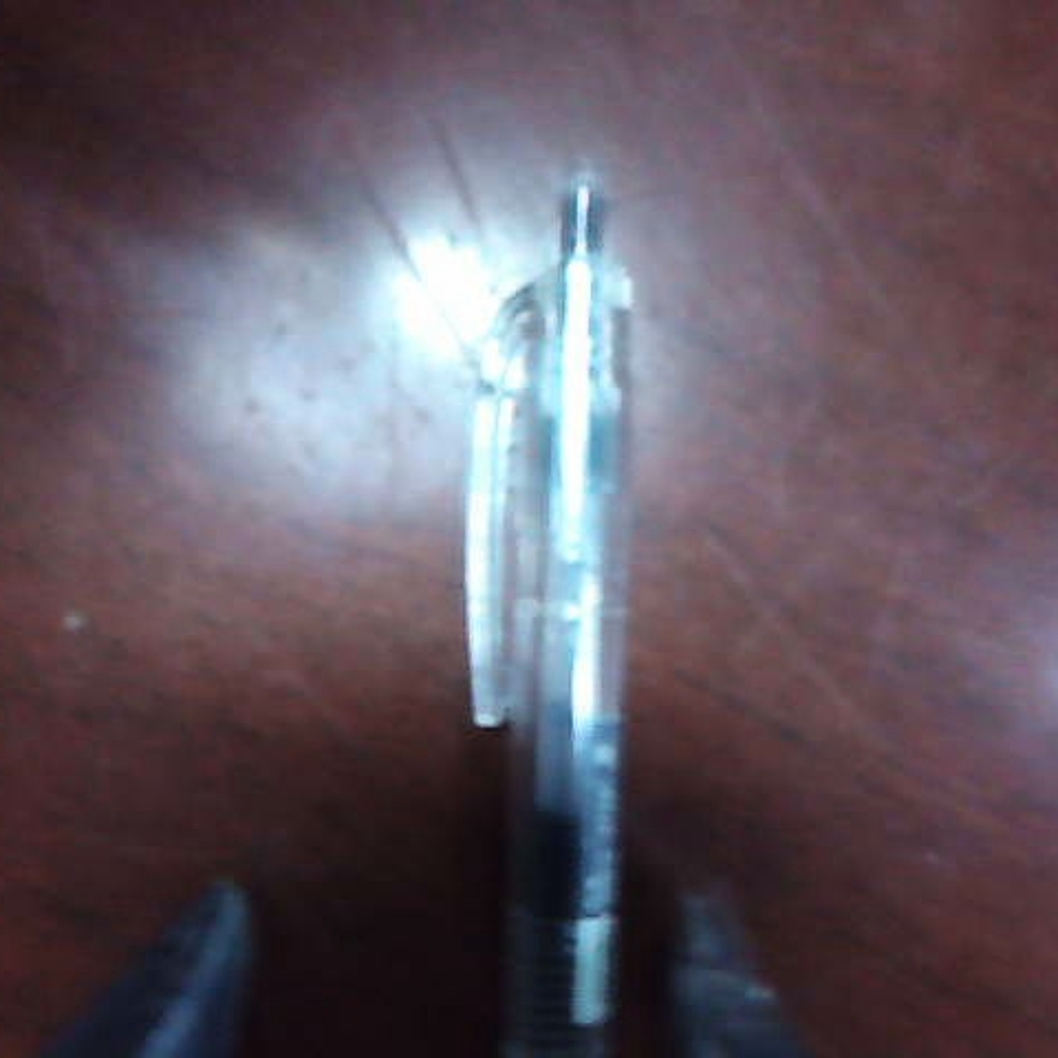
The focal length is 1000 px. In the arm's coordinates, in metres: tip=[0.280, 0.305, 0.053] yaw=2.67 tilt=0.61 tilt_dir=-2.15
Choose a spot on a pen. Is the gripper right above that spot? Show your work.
Pen: at (567, 640)
Going straight down, the gripper lands at: (455, 882)
Gap right in the picture ≈ 0.011 m
Gap up in the picture ≈ 0.026 m
Picture right, in the arm's axes = (cos(yaw), sin(yaw)) = (cos(2.67), sin(2.67)) = (-0.891, 0.454)
Picture up, in the arm's axes = (-sin(yaw), cos(yaw)) = (-0.454, -0.891)
Move = gap right · picture right + gap up · picture up = 0.011 · (-0.891, 0.454) + 0.026 · (-0.454, -0.891) = (-0.022, -0.018) m
Target = tip + move = (0.280, 0.305) + (-0.022, -0.018) = (0.258, 0.287) m
Length of the move = √((-0.022)² + (-0.018)²) = 0.028 m
Lined up (within 0.02 m)? 0.028 ≥ 0.02, so no
